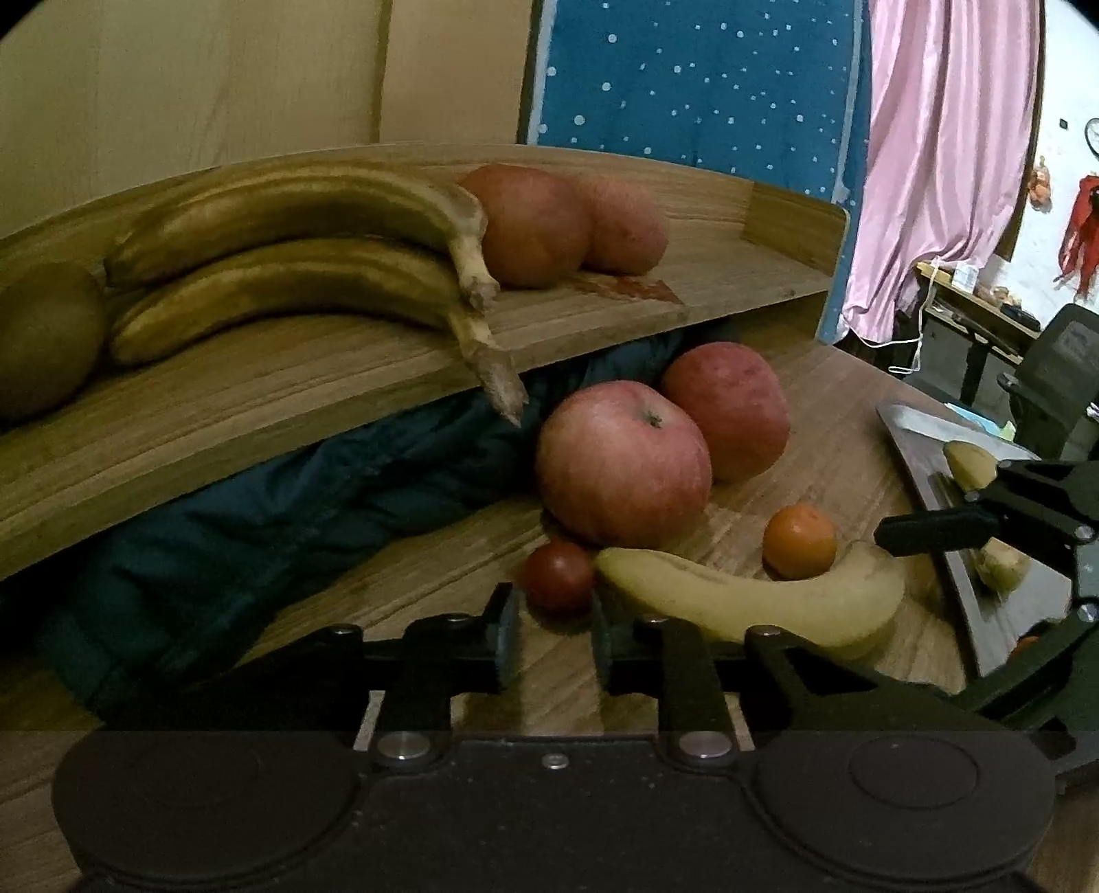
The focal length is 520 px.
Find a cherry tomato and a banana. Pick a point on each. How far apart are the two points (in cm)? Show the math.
Cherry tomato: at (558, 571), depth ≈ 16.2 cm
Banana: at (376, 277), depth ≈ 17.0 cm
Gap across the image ≈ 12.2 cm
Depth gap = 17.0 - 16.2 = 0.8 cm
Distance = √(gap across the image² + depth gap²) = √(12.2² + 0.8²) = 12.2 cm
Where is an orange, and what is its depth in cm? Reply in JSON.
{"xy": [799, 538], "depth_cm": 18.2}
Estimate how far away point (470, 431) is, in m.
0.184
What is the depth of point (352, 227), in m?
0.169
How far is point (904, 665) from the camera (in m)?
0.158
